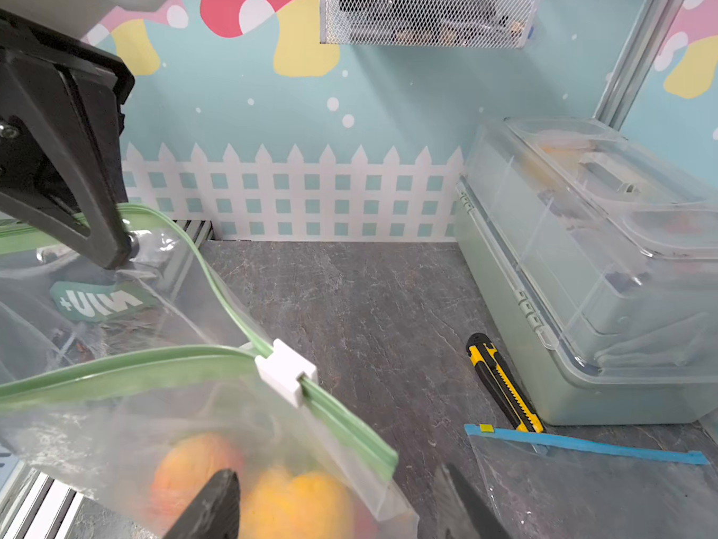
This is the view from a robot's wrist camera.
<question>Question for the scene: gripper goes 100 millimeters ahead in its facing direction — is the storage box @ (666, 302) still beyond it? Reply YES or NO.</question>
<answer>YES</answer>
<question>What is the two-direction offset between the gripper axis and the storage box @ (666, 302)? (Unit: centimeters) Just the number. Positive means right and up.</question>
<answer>28.5, -5.2</answer>
